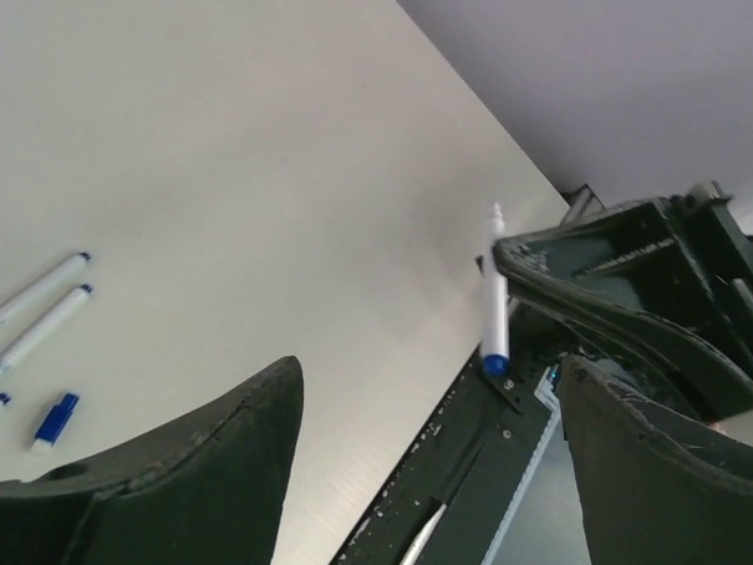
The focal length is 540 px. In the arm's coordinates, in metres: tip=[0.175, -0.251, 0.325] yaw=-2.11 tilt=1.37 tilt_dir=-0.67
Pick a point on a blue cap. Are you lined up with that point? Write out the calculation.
Blue cap: pixel (61, 411)
Spot straight below the gripper: (192, 483)
Offset right in the image ≈ -0.092 m
Offset up in the image ≈ 0.038 m
Image right, in the arm's axes = (cos(yaw), sin(yaw)) = (cos(-2.11), sin(-2.11)) = (-0.513, -0.858)
Image up, in the arm's axes = (-sin(yaw), cos(yaw)) = (0.858, -0.513)
Move = offset right × image right + offset up × image up = -0.092 × (-0.513, -0.858) + 0.038 × (0.858, -0.513) = (0.080, 0.059) m
Target = tip + move = (0.175, -0.251) + (0.080, 0.059) = (0.255, -0.192) m
Distance to move = √(0.080² + 0.059²) = 0.099 m
Lined up (within 0.02 m)? 0.099 ≥ 0.02, so no
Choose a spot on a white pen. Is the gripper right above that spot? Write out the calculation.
White pen: pixel (75, 299)
Spot straight below the gripper: (192, 483)
Offset right in the image ≈ -0.104 m
Offset up in the image ≈ 0.119 m
Image right, in the arm's axes = (cos(yaw), sin(yaw)) = (cos(-2.11), sin(-2.11)) = (-0.513, -0.858)
Image up, in the arm's axes = (-sin(yaw), cos(yaw)) = (0.858, -0.513)
Move = offset right × image right + offset up × image up = -0.104 × (-0.513, -0.858) + 0.119 × (0.858, -0.513) = (0.155, 0.028) m
Target = tip + move = (0.175, -0.251) + (0.155, 0.028) = (0.330, -0.223) m
Distance to move = √(0.155² + 0.028²) = 0.158 m
Lined up (within 0.02 m)? 0.158 ≥ 0.02, so no
